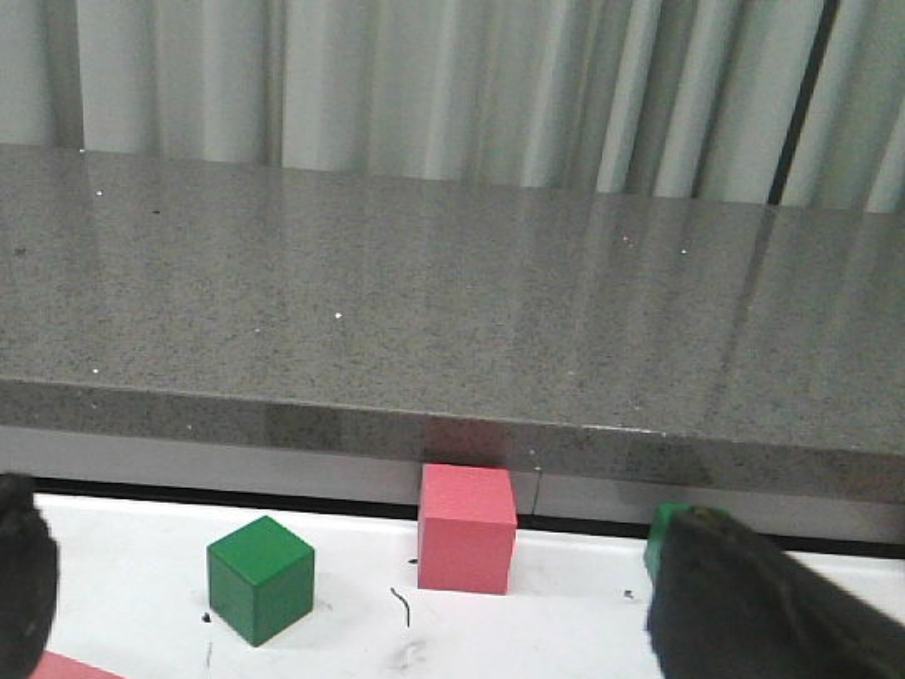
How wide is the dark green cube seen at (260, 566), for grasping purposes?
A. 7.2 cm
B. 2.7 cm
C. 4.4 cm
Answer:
A
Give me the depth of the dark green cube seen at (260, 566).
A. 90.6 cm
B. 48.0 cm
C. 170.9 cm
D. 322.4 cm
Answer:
B
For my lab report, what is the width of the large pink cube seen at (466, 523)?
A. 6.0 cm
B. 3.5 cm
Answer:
A
